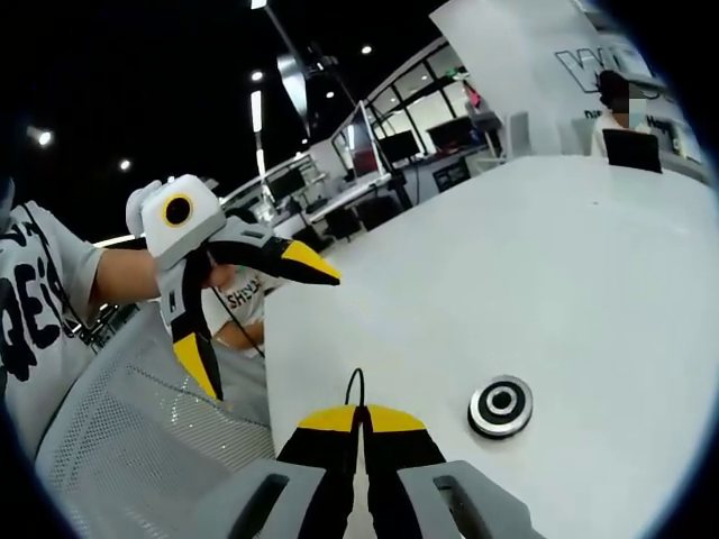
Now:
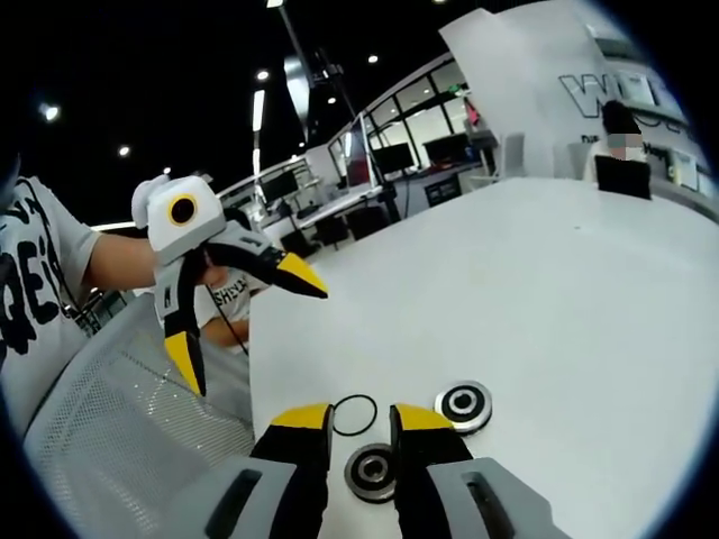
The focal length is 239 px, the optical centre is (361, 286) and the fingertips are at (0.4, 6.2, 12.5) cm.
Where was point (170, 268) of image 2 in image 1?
[172, 273]
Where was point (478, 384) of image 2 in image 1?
[516, 379]
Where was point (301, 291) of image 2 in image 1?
[311, 280]
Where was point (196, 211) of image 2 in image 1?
[192, 210]
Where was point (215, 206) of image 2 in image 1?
[212, 202]
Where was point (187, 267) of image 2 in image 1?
[189, 270]
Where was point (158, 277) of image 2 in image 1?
[162, 284]
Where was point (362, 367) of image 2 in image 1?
[385, 364]
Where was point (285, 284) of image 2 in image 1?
[292, 273]
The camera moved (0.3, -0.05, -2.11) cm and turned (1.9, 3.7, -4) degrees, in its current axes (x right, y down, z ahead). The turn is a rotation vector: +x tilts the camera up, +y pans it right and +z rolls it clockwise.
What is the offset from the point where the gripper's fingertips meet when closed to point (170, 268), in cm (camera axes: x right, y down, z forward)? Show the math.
Match in image 1: (172, 273)
Lens distortion: noticeable, but triangulation still works here
Without the rotation = (172, 273) rotated by (-1.9, -3.7, 4) degrees = (147, 266)
Parallax in x = 147 - 170 = -23 px
Pixels from centre = 147 - 361 = -214 px
Depth = (focal length * move right - pixels from centre * move ahead) / parallax = (239 * 0.3 - (-214) * (-2.11)) / (-23) = (71.7 - 451.54) / (-23) = -379.84 / (-23) = 16.5 cm
Right of the camera ≈ -17.4 cm
Down from the camera ≈ -1.6 cm
Offset = (right, down, depth) - fingertips = (-17.4, -1.6, 16.5) - (0.4, 6.2, 12.5) = (-17.8, -7.8, 4.0) cm
Between the fingers? no
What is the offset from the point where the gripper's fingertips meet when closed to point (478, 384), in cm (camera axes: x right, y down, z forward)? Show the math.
Match in image 1: (516, 379)
Lens distortion: too large to triangulate
Estimated depth ≈ 14.8 cm
Right of the camera ≈ 8.4 cm
Down from the camera ≈ 7.1 cm
Offset = (right, down, depth) - fingertips = (8.4, 7.1, 14.8) - (0.4, 6.2, 12.5) = (8.0, 0.9, 2.3) cm
Between the fingers? no
